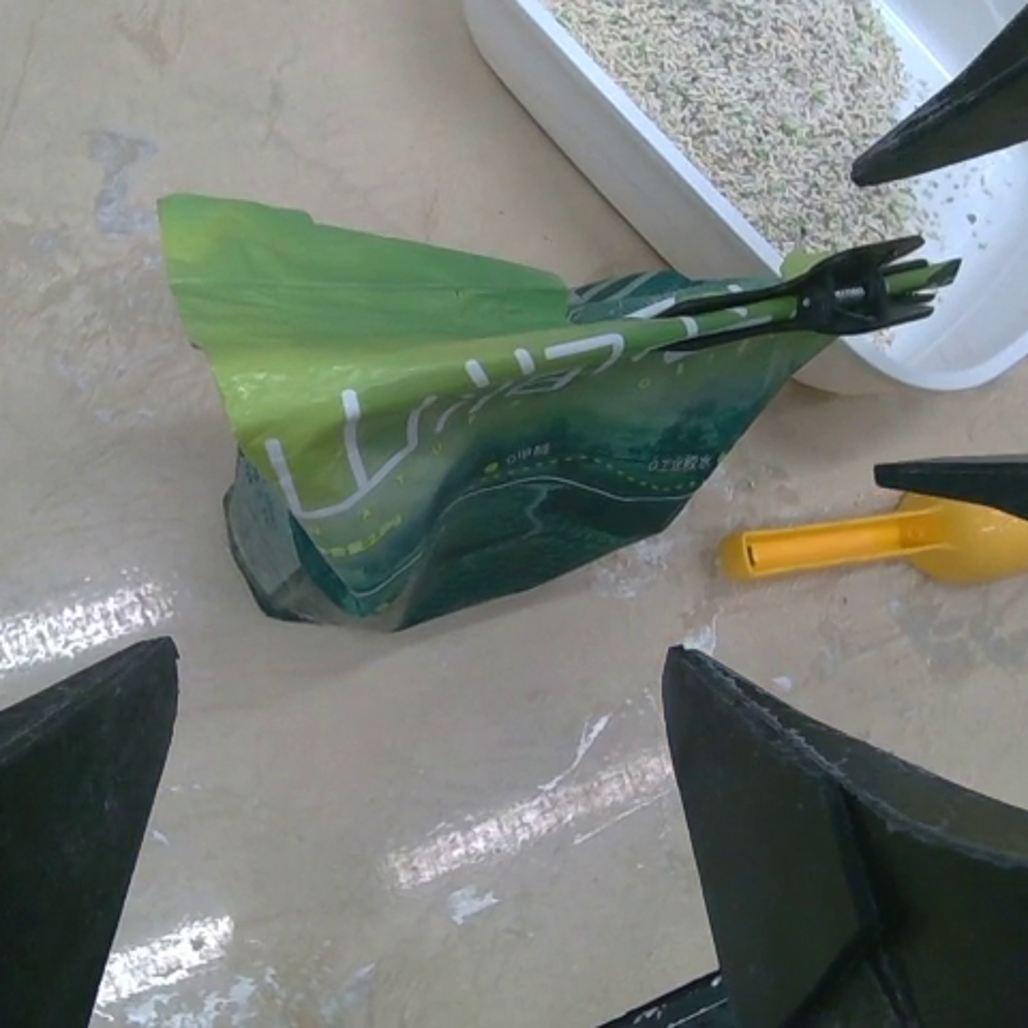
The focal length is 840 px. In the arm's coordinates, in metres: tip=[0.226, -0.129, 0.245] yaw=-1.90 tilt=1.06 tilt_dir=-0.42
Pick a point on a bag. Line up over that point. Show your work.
Bag: pixel (463, 427)
Where the gripper would land: (359, 686)
Offset right in the image ≈ 0.020 m
Offset up in the image ≈ 0.068 m
Image right, in the arm's axes = (cos(yaw), sin(yaw)) = (cos(-1.90), sin(-1.90)) = (-0.323, -0.946)
Image up, in the arm's axes = (-sin(yaw), cos(yaw)) = (0.946, -0.323)
Move = offset right × image right + offset up × image up = 0.020 × (-0.323, -0.946) + 0.068 × (0.946, -0.323) = (0.058, -0.041) m
Goal = tip + move = (0.226, -0.129) + (0.058, -0.041) = (0.284, -0.170) m
Distance to move = √(0.058² + (-0.041)²) = 0.071 m
Lined up before the move (within 0.02 m)? 0.071 ≥ 0.02, so no
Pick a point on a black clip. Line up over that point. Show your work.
Black clip: pixel (844, 298)
Where the gripper would land: (359, 686)
Offset right in the image ≈ 0.119 m
Offset up in the image ≈ 0.100 m
Image right, in the arm's axes = (cos(yaw), sin(yaw)) = (cos(-1.90), sin(-1.90)) = (-0.323, -0.946)
Image up, in the arm's axes = (-sin(yaw), cos(yaw)) = (0.946, -0.323)
Move = offset right × image right + offset up × image up = 0.119 × (-0.323, -0.946) + 0.100 × (0.946, -0.323) = (0.056, -0.145) m
Goal = tip + move = (0.226, -0.129) + (0.056, -0.145) = (0.282, -0.274) m
Distance to move = √(0.056² + (-0.145)²) = 0.155 m
Lined up before the move (within 0.02 m)? 0.155 ≥ 0.02, so no
